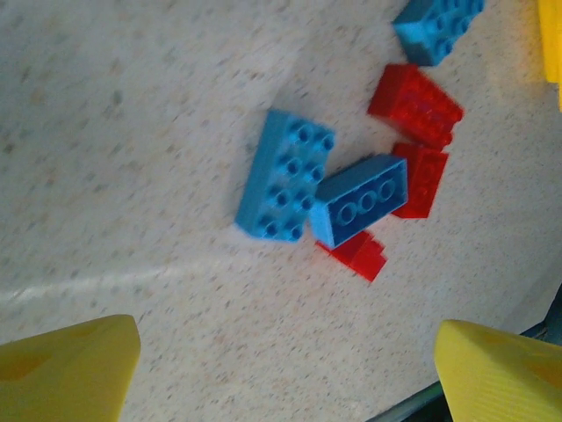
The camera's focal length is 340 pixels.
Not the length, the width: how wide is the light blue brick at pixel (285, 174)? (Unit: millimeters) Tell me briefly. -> Close to 35 mm.
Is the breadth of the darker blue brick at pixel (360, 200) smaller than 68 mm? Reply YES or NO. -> YES
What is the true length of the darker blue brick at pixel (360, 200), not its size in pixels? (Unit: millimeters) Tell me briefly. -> 70 mm.
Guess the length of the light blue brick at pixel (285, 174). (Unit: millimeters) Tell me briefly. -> That's around 61 mm.
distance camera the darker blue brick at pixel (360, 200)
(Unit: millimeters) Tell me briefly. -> Somewhere near 198 mm.
